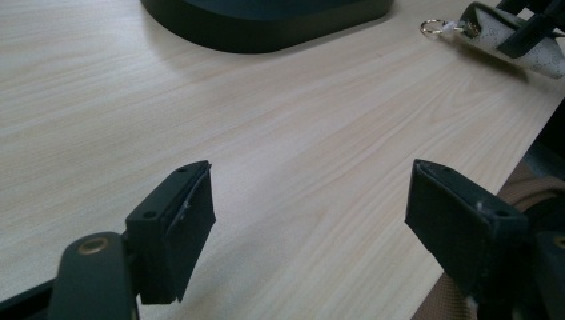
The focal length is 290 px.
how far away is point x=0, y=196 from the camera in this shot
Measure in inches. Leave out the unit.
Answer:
5.1
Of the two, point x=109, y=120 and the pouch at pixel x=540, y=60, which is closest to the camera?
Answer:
point x=109, y=120
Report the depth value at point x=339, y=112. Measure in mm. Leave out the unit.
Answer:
218
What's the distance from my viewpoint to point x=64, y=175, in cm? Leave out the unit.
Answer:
14.3
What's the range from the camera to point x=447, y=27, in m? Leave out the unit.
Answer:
0.323
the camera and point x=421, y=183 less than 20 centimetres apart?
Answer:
Yes.
